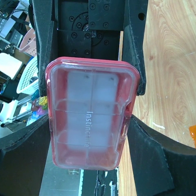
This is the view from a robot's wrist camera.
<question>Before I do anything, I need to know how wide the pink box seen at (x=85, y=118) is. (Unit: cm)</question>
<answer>About 6.4 cm</answer>
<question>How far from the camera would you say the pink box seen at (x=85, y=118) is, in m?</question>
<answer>About 0.126 m</answer>
